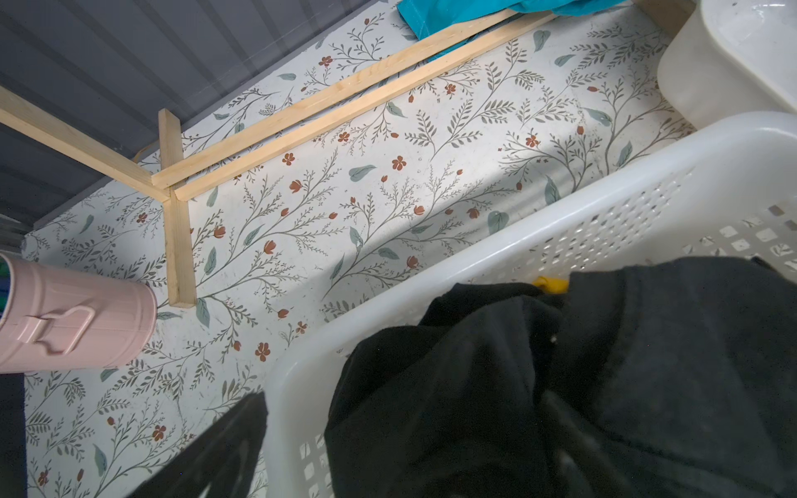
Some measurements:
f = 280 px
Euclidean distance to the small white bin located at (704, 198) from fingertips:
239 millimeters.
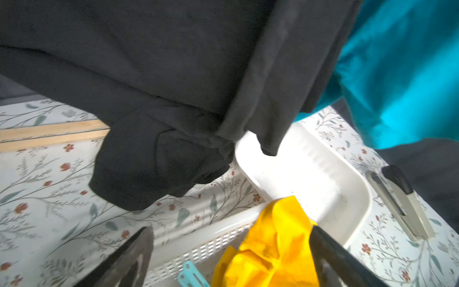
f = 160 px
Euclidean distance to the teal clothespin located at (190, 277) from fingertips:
141 millimeters.
